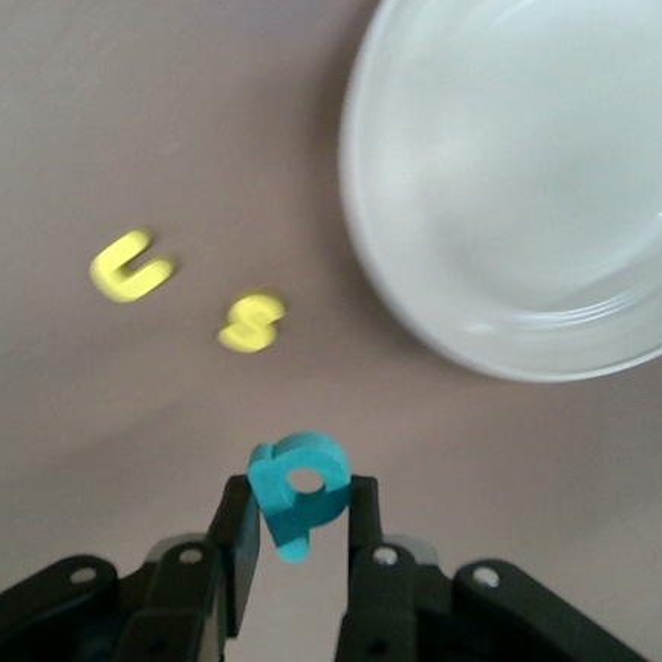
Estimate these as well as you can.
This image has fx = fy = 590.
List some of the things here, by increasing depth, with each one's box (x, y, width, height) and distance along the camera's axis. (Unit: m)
- yellow letter: [90, 228, 86, 75]; 0.228 m
- yellow letter: [219, 292, 67, 61]; 0.245 m

